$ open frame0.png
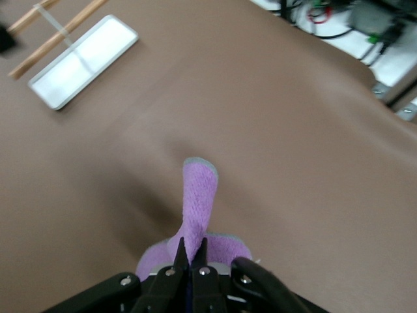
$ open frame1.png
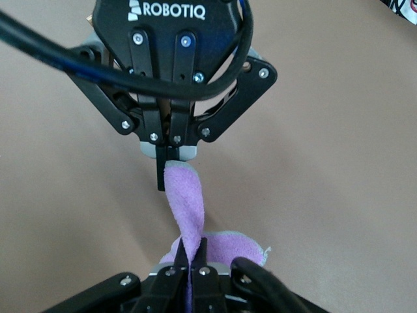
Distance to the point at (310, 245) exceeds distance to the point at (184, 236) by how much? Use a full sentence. Subtracting the depth of the point at (184, 236) from that of the point at (310, 245) gives 8.7 inches.
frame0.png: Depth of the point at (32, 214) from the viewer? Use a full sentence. Along the camera's viewing axis, the point at (32, 214) is 18.0 inches out.
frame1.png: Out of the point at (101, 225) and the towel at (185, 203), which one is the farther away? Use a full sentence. Checking the point at (101, 225) against the towel at (185, 203), the farther from the camera turns out to be the point at (101, 225).
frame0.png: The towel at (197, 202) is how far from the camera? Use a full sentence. The towel at (197, 202) lies at roughly 6.8 inches from the camera.
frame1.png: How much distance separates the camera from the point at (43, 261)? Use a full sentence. The distance from the camera to the point at (43, 261) is 15.3 inches.
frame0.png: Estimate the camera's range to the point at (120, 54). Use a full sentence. Measured from the camera, the point at (120, 54) is 21.9 inches away.
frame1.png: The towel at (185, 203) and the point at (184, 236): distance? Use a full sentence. The actual distance between the towel at (185, 203) and the point at (184, 236) is close to 0.9 inches.
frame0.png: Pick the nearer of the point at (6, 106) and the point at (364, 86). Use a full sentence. Comparing how far the point at (6, 106) and the point at (364, 86) are from the camera, the nearer is the point at (364, 86).
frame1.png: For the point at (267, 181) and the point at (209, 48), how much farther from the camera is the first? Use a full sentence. With the point at (209, 48) set to zero depth, the point at (267, 181) sits at 11.4 inches.
